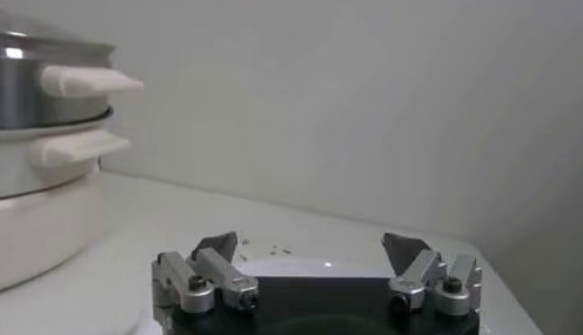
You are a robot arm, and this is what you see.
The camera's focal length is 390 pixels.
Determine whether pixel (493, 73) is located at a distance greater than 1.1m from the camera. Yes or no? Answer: No
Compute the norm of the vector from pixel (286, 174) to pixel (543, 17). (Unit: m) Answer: ~0.44m
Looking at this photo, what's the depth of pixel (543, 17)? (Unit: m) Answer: ~0.52m
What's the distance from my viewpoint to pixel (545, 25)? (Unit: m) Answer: ~0.52m
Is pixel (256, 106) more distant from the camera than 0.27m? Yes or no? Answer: Yes
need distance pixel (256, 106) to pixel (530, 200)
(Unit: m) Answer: ~0.45m
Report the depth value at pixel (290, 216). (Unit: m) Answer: ~0.61m
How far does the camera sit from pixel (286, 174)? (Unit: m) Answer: ~0.64m
